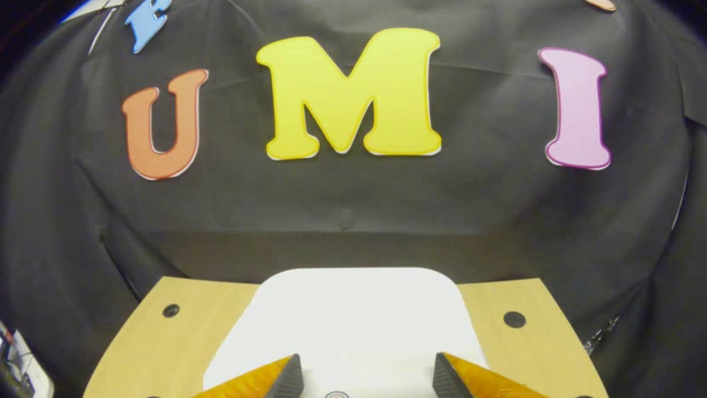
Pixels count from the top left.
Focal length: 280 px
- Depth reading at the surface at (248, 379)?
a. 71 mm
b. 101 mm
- b
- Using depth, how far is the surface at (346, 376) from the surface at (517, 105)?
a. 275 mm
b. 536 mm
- b
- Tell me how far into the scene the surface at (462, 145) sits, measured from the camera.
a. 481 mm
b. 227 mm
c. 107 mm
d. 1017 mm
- a
